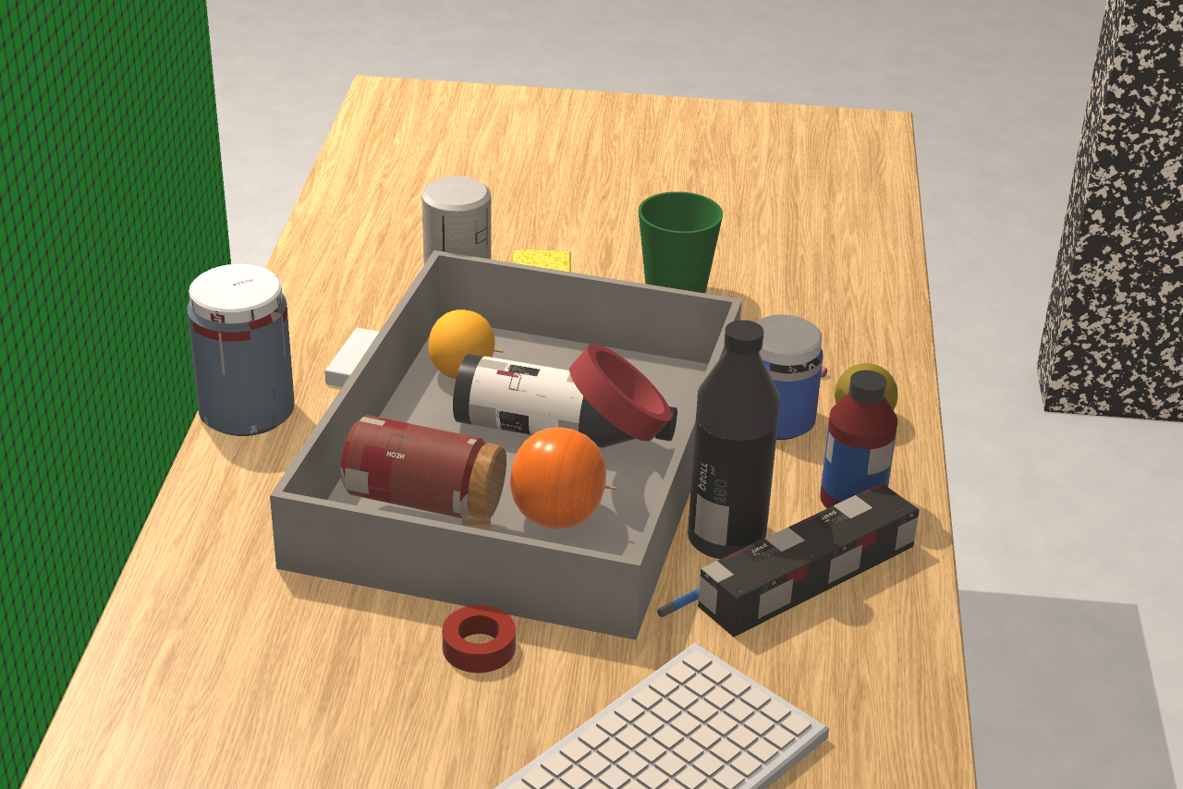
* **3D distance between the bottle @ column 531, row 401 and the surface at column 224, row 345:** 0.27 m.
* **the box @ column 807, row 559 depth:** 1.49 m.
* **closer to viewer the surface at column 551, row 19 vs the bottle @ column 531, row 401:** The bottle @ column 531, row 401.
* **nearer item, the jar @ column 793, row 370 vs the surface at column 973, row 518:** The jar @ column 793, row 370.
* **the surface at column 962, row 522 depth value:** 2.79 m.
